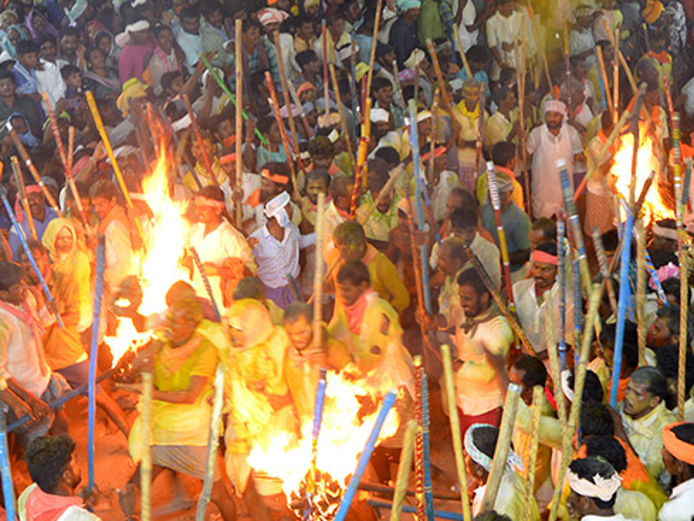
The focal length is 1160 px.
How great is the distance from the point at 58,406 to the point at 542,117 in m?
3.89

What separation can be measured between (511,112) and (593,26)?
239 cm

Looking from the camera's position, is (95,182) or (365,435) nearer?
(365,435)

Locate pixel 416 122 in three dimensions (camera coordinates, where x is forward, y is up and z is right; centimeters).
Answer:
(662, 79, 40)

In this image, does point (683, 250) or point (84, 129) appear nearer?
point (683, 250)

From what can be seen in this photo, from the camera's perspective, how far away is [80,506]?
4.35m

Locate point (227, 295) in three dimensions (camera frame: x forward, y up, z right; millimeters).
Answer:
(6300, -180, -627)

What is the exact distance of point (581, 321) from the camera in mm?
5710

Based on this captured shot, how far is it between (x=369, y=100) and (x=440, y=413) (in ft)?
7.80

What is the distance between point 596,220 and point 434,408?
2.23m

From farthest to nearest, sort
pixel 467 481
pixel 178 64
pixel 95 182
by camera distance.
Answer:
pixel 178 64
pixel 95 182
pixel 467 481

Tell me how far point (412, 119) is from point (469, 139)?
1606mm

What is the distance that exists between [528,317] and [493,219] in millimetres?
1129

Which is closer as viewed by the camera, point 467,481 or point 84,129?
point 467,481

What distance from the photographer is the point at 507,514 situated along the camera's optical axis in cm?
433

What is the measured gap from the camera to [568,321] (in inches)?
203

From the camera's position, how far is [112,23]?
1040 cm

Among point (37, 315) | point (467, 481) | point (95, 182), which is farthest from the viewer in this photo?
point (95, 182)

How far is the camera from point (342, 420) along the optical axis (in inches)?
210

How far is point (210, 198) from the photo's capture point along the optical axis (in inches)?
255

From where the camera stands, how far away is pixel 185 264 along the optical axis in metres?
6.56

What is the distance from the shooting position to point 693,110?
29.5ft

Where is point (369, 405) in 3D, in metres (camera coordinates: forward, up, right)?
(5.31, -0.64, 0.11)
